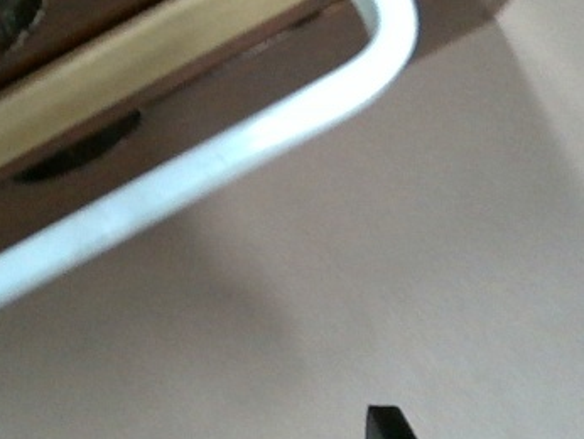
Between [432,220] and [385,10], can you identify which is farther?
[432,220]

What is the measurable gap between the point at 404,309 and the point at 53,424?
15.6cm

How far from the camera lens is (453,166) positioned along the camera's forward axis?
29.0cm

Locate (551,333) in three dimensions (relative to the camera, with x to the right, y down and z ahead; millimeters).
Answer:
(104, 46, 281)

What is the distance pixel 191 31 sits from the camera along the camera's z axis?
145mm

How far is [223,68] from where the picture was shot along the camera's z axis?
192mm

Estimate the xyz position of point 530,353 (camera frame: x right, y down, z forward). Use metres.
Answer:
(0.096, 0.054, 0.280)

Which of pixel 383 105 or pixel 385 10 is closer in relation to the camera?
pixel 385 10

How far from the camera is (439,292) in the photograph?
283 millimetres

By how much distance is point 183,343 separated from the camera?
27.7 cm

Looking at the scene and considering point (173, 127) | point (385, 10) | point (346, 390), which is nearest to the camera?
point (385, 10)

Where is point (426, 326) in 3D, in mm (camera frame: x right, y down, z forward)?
(55, 44, 280)

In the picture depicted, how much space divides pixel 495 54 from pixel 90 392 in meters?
0.230

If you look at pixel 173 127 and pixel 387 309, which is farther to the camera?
pixel 387 309

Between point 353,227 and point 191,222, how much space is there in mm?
70

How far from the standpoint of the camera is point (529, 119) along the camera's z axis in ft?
0.965

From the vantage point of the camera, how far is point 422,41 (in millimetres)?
273

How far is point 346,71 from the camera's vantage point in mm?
133

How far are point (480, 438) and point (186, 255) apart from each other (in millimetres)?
140

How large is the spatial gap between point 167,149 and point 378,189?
10.1cm

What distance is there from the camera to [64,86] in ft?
0.443

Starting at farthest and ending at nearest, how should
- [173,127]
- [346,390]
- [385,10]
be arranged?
[346,390] > [173,127] > [385,10]

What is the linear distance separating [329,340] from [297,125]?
16.4 centimetres
